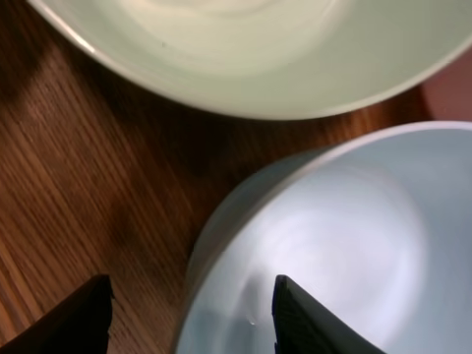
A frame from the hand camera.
end effector to the light blue bowl at column 372, row 216 axial (cm):
2.7
fingertip-to-green bowl at column 265, row 59 distance (cm):
7.7
lateral correction for the light blue bowl at column 372, row 216:
right
